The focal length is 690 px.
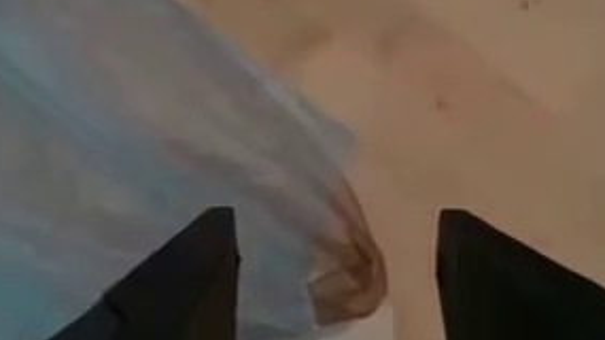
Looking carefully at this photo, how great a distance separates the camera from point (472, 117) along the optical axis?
0.39 metres

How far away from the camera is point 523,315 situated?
0.07 m

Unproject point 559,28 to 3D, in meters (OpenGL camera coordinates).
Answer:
(0.137, 0.076, -0.373)

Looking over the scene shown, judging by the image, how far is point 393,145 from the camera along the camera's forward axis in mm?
404

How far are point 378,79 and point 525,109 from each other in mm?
84

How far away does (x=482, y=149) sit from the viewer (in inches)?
15.13

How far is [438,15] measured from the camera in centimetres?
39.9

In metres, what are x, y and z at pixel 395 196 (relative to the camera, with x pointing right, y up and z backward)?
(0.053, -0.014, -0.402)

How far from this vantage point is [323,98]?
16.64 inches

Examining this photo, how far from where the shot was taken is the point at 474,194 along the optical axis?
0.39 metres

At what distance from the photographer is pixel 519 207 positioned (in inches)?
14.79

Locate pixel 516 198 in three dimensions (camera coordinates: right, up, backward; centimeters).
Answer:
(11.3, -1.5, -37.6)

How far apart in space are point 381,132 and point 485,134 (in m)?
0.06

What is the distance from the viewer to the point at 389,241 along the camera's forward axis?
0.40m
